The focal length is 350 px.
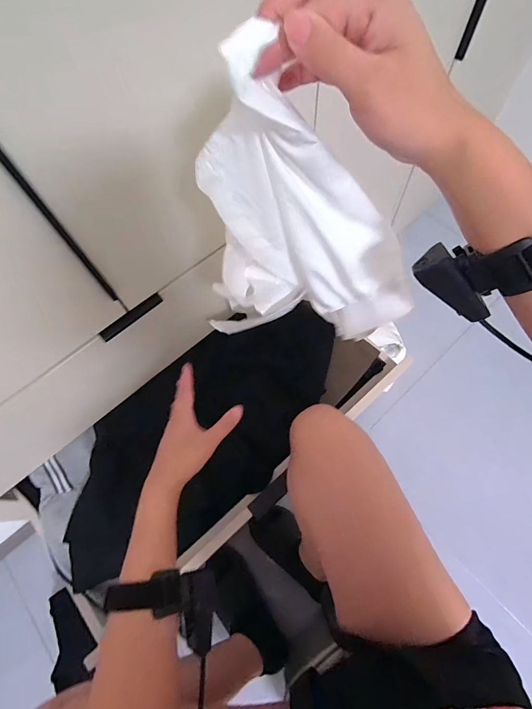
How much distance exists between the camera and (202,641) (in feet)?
1.12

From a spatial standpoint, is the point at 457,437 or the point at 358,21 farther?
the point at 457,437

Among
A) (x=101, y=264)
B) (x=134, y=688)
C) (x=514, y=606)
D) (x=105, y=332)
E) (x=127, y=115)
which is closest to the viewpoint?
(x=134, y=688)

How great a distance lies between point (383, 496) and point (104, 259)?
0.48 m

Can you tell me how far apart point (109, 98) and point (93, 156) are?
0.06 metres

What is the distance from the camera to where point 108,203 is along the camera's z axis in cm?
39.8

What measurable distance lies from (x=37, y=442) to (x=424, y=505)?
33.89 inches

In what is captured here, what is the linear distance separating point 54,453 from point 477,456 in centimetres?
88.4

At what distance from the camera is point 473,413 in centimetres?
76.3

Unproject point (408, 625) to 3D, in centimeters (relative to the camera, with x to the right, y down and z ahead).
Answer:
(17.4, 33.1, 42.1)

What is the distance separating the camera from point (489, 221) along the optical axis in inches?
8.88

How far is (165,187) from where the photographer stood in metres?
0.42

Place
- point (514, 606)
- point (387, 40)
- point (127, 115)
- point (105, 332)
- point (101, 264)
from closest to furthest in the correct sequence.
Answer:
point (387, 40) → point (127, 115) → point (101, 264) → point (105, 332) → point (514, 606)

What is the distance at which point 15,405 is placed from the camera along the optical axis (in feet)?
1.91

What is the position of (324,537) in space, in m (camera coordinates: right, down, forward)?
(0.079, 0.248, 0.467)

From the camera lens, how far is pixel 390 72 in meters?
0.18

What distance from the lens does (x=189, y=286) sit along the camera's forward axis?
67.6 cm

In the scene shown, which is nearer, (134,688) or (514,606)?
(134,688)

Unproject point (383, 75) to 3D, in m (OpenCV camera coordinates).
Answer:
(0.061, -0.145, 0.180)

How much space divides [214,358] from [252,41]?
0.57m

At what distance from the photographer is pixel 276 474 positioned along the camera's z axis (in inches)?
25.66

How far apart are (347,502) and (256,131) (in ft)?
1.44

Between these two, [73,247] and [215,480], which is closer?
[73,247]
